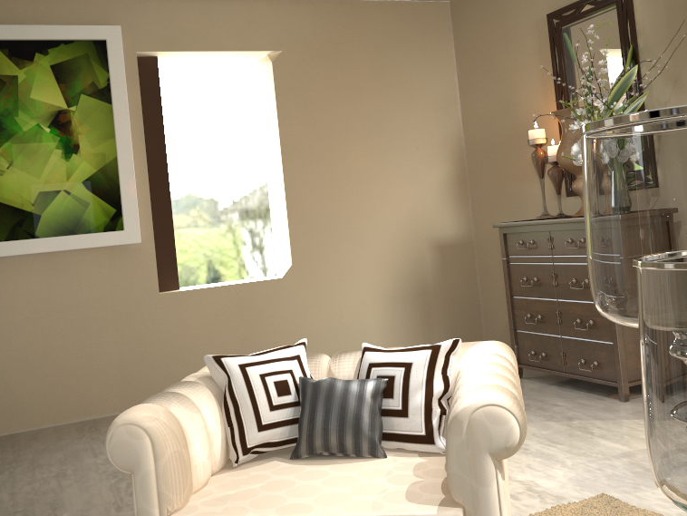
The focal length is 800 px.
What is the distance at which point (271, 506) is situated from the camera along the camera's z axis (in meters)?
1.62

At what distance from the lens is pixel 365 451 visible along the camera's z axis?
1838 mm

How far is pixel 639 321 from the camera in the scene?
91cm

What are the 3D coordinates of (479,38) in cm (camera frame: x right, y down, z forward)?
(85, -136, 491)

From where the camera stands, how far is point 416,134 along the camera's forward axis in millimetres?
5056

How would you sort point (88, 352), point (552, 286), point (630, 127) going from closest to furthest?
point (630, 127) < point (552, 286) < point (88, 352)

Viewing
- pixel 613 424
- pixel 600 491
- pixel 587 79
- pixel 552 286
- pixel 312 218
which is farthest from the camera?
pixel 312 218

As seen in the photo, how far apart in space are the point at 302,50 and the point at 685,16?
2144 mm

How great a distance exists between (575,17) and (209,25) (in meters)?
2.00

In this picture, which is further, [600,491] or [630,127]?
[600,491]

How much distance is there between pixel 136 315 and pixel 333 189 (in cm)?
137

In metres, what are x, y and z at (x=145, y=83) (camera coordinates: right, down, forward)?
(-1.12, -0.98, 4.46)

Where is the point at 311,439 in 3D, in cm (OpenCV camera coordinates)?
(-7, 41, 186)

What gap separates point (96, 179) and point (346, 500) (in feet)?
9.99

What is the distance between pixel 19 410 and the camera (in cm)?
409

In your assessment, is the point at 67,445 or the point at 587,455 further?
the point at 67,445

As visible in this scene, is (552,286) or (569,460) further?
(552,286)

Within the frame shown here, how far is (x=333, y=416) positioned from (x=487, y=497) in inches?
17.7

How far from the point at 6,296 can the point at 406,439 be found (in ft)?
9.47

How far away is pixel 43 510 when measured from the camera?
112 inches

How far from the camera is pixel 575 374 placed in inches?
151

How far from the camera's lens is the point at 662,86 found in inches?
145

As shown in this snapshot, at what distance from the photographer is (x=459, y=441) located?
1521mm
